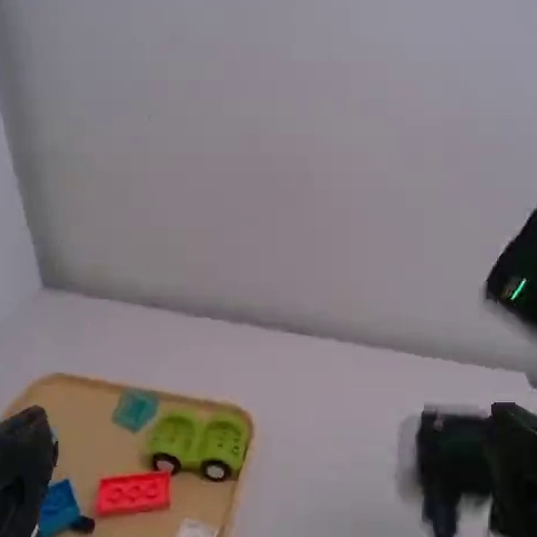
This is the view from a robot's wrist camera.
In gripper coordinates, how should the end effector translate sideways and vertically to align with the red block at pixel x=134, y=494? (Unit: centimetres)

left 12.2; down 28.7

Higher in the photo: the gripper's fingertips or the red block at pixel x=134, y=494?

the gripper's fingertips

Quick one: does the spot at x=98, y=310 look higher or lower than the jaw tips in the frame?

higher

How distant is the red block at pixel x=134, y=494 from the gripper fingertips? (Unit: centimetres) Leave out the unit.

37.0

